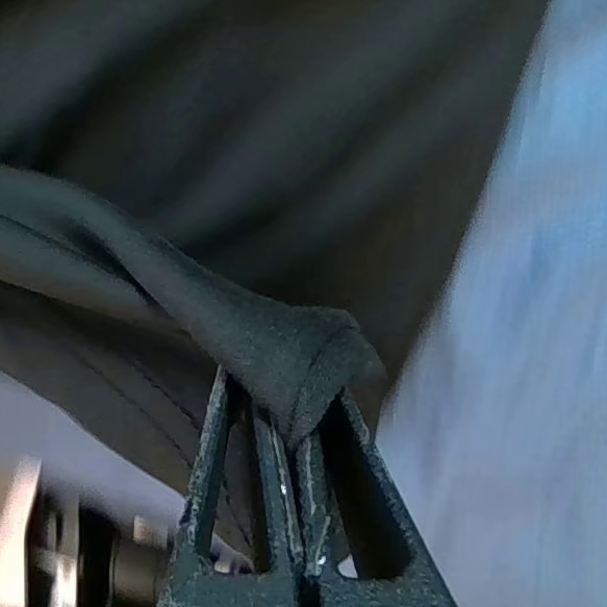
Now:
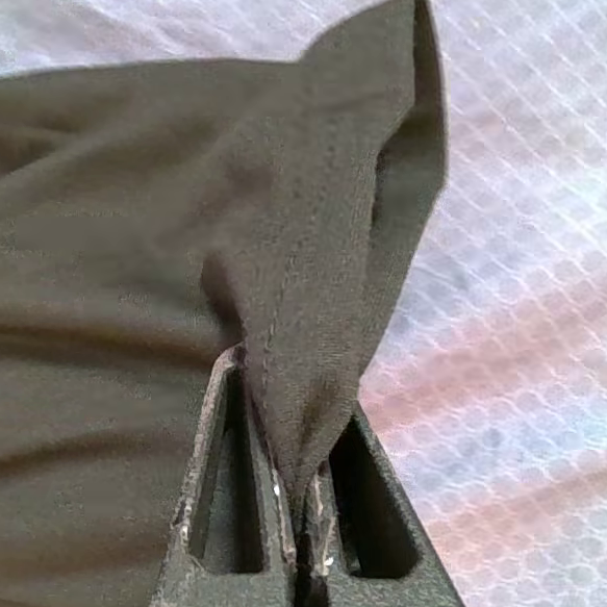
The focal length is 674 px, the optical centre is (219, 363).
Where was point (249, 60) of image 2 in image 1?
out of view
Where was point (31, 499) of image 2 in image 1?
out of view
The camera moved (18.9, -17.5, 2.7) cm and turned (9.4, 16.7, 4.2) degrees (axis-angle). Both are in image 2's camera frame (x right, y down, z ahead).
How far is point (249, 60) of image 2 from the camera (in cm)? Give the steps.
Same point in image 1: out of view, so can't triangulate
Depth ~ 18.1 cm
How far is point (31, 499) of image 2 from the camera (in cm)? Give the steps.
Same point in image 1: out of view, so can't triangulate
Depth ~ 18.6 cm
